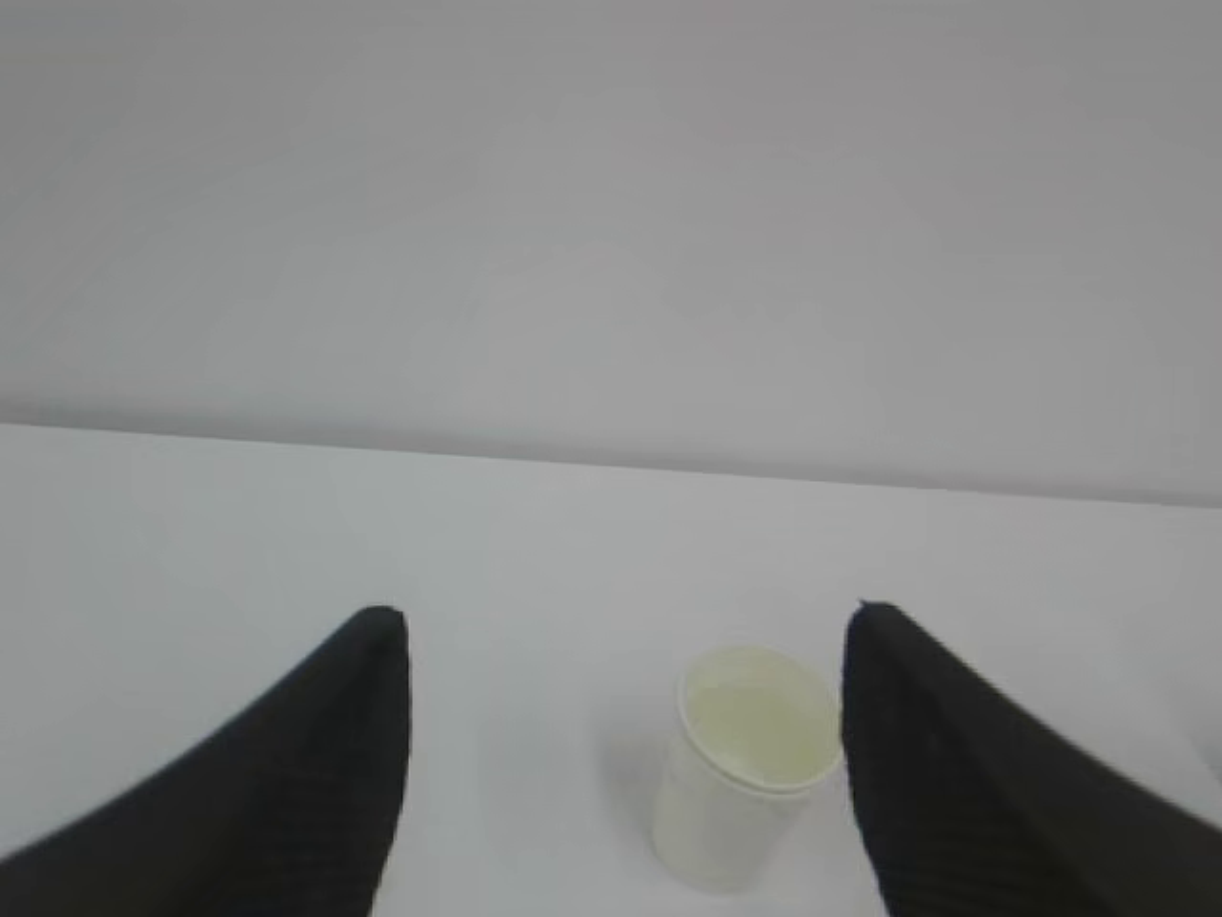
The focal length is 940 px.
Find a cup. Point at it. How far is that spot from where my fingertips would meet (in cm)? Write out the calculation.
Where the fingertips would meet: pixel (628, 675), depth ≈ 12.0 cm
Cup: pixel (757, 740), depth ≈ 38.2 cm
Ahead = object depth - fingertip depth = 38.2 - 12.0 = 26.2 cm
Right of the fingertips ≈ 5.7 cm
Down from the fingertips ≈ 9.5 cm
Straight-line distance = √(ahead² + right² + down²) = √(26.2² + 5.7² + 9.5²) = 28.4 cm
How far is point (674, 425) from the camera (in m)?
0.66
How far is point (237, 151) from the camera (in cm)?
51.7
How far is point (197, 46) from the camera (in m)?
0.48
